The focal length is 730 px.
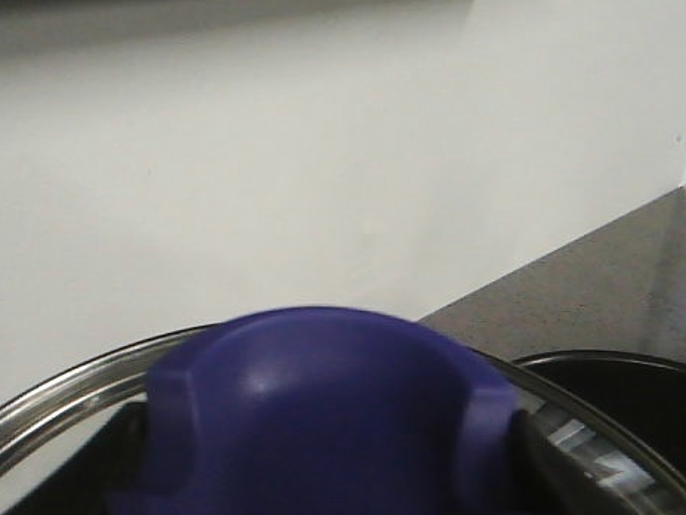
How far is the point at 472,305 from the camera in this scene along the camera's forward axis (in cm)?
61.1

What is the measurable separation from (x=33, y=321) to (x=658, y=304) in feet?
1.61

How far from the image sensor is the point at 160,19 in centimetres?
35.2

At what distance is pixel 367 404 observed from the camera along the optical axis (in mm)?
116

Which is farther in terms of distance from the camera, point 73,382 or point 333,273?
point 333,273

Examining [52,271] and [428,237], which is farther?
[428,237]

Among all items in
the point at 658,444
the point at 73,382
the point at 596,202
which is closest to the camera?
the point at 73,382

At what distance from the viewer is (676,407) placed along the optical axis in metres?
0.34

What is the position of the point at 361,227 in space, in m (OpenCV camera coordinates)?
(0.013, -0.021, 0.507)

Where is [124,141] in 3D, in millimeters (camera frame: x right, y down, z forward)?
(-109, -58, 362)

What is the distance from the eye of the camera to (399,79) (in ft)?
1.57

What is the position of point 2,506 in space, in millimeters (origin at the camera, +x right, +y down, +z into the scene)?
(-37, 27, 79)

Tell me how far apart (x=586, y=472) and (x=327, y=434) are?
38 millimetres

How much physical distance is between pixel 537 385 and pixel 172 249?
26.1 centimetres

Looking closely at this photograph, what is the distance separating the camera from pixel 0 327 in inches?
14.00

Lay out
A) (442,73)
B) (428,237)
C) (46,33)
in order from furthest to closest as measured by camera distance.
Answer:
1. (428,237)
2. (442,73)
3. (46,33)

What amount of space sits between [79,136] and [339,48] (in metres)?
0.17

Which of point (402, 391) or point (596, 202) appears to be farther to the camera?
point (596, 202)

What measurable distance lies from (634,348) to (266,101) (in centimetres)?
34.7

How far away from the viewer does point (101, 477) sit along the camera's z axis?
94mm

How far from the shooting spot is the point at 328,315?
0.12 m

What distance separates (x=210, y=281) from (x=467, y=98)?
0.773 ft

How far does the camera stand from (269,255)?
1.509 ft
